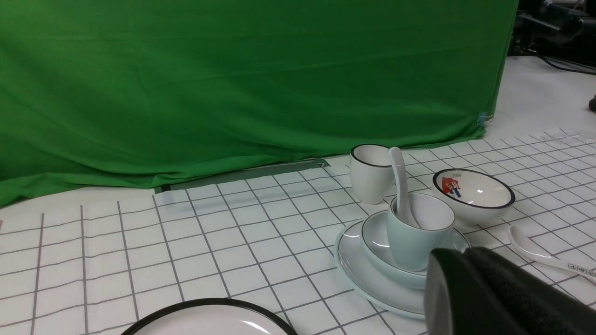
> How far does the camera sit from the spot at pixel (403, 33)?
about 741 mm
> How far does the camera sit from the spot at pixel (280, 296)?
about 467 mm
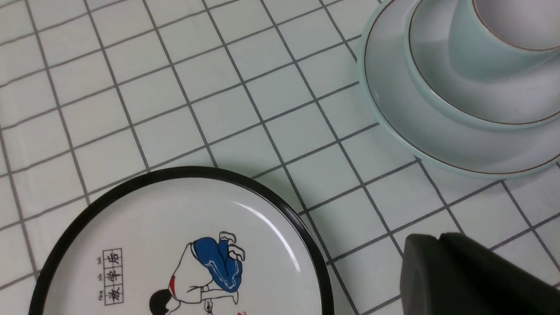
> How far does the camera sit from the spot at pixel (17, 255)?
about 280 mm
> How far does the camera sit from the spot at pixel (321, 288)?
about 253 mm
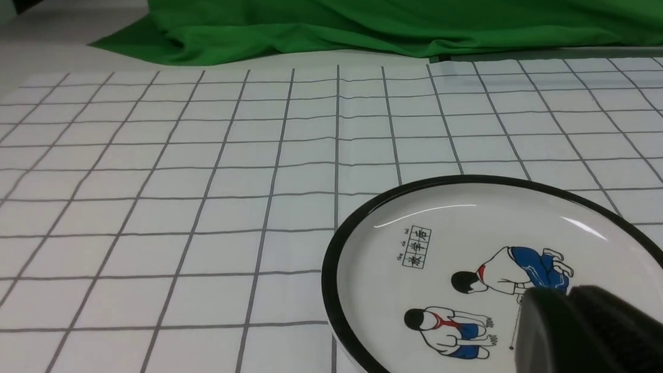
> How far does the camera sit from the spot at pixel (507, 90)?
about 512 mm
> How far does the camera sit from the spot at pixel (635, 250)?
about 297 mm
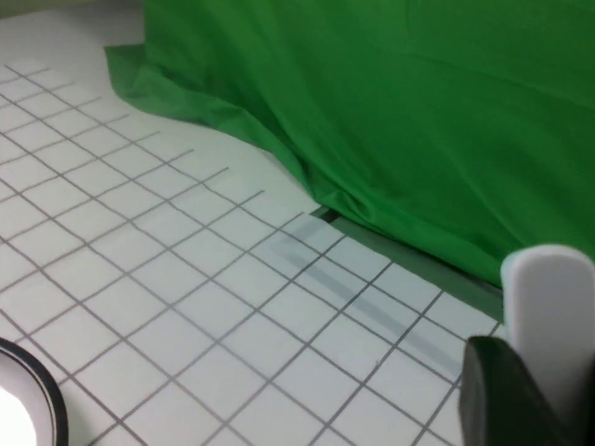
> How far does the camera sit from the spot at pixel (269, 321)?
about 406 mm
> How far does the camera sit from the spot at pixel (471, 357)?
about 98 mm
